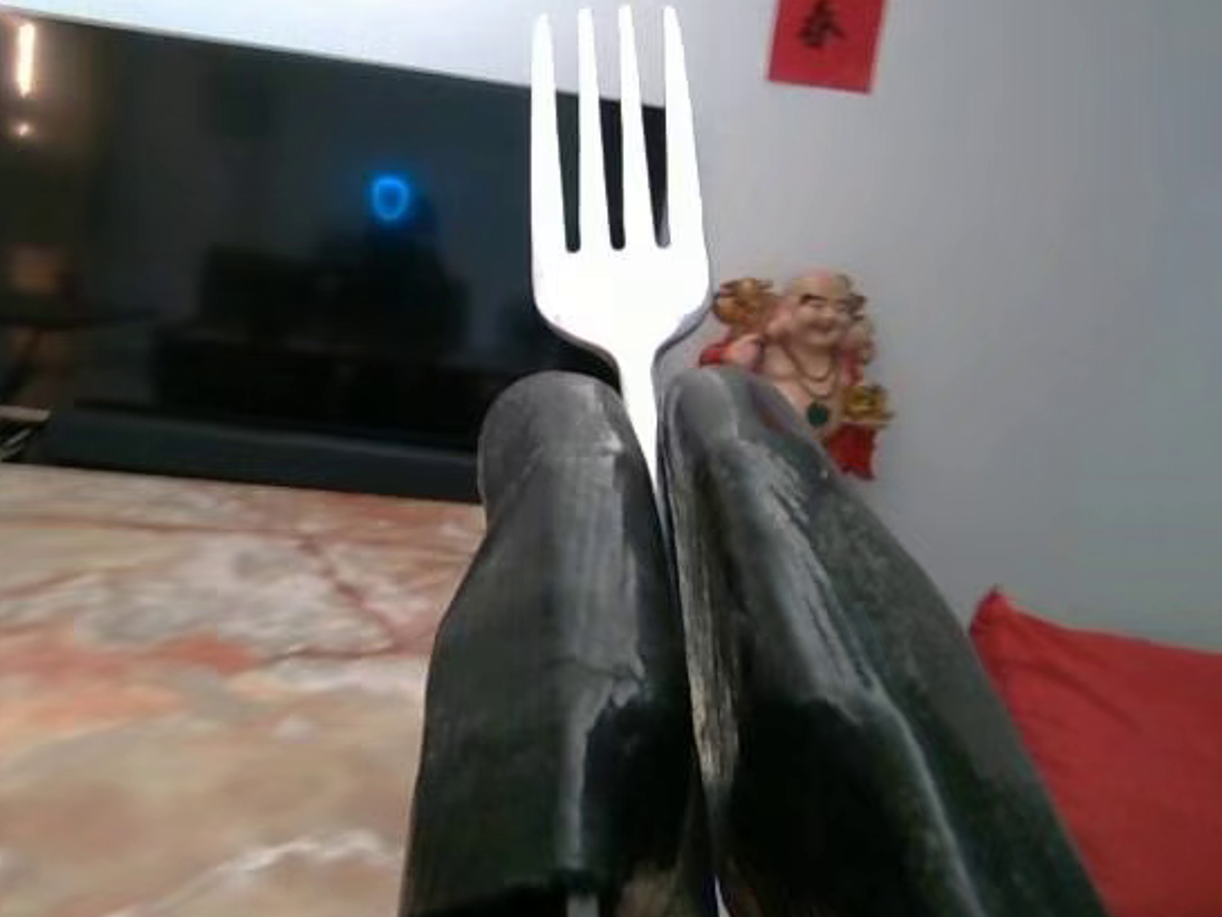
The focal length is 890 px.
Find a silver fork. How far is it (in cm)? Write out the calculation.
Pixel: (626, 299)
Edges: (532, 248), (705, 248)
Apparent span = 705 - 532 = 173 px
Actual span: about 2.4 cm
Distance from the camera = focal length * actual span / apparent span = 890 * 2.4 / 173 = 12.3 cm
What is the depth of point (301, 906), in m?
0.33
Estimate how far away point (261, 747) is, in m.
0.42
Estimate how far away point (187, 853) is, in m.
0.35
